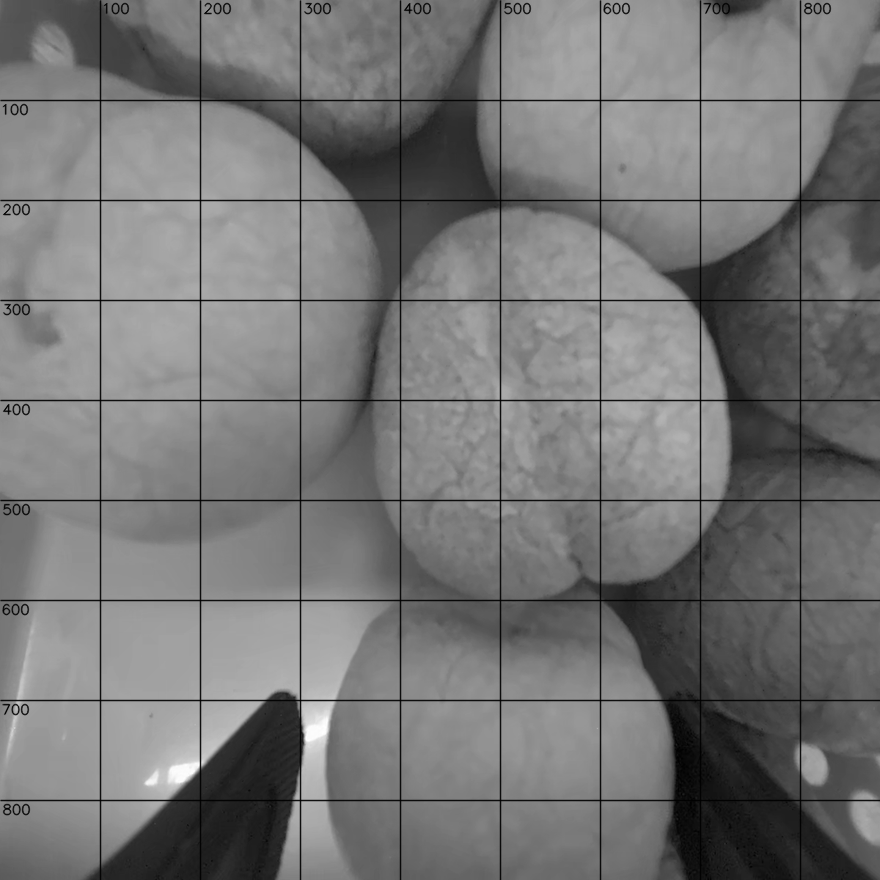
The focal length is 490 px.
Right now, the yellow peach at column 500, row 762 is 1.1 in from the gripper tips.
